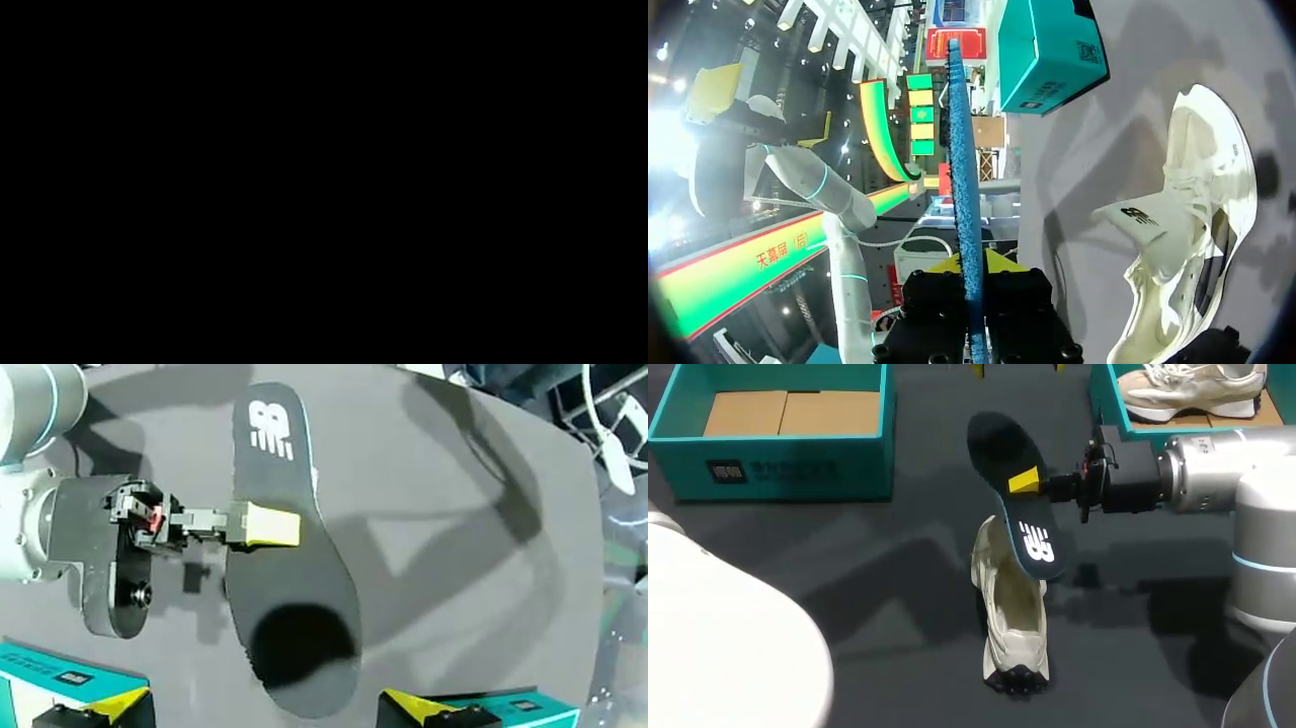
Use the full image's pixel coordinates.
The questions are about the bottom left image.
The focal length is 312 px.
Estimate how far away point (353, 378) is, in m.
0.468
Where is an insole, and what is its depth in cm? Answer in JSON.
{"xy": [294, 570], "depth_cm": 21.2}
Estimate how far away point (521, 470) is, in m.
0.468
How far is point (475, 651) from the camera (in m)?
0.465
